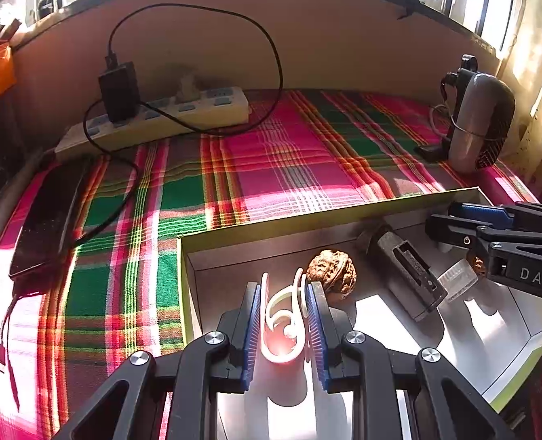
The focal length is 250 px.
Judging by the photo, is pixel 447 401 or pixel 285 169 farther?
pixel 285 169

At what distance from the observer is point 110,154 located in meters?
0.239

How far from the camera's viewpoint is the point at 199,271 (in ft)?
0.477

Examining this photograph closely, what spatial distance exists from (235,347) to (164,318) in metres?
0.076

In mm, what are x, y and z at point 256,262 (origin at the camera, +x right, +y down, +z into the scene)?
(-9, 26, 151)

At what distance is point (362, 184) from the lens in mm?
212

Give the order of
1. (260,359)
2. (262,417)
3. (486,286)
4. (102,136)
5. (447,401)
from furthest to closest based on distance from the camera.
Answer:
(102,136) → (486,286) → (260,359) → (262,417) → (447,401)

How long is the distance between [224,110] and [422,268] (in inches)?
9.80

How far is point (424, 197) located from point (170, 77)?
14.38 inches

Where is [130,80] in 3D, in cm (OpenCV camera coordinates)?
(-16.6, -16.3, 22.4)

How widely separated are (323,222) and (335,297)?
1.72 inches

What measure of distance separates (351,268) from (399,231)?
2.78 inches

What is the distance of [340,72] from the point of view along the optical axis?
0.368 meters

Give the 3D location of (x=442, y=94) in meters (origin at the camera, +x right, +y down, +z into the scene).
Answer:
(0.236, -0.179, 0.254)

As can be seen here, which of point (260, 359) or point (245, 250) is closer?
point (260, 359)

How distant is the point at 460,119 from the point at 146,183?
0.336 metres

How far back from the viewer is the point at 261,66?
0.338 meters

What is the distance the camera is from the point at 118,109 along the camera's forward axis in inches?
9.32

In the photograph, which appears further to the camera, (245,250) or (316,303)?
(245,250)

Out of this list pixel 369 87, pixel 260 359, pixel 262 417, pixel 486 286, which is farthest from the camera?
pixel 369 87

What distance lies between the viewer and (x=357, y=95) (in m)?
0.384

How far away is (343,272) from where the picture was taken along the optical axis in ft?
0.411

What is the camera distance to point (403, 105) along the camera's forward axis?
38.1 cm
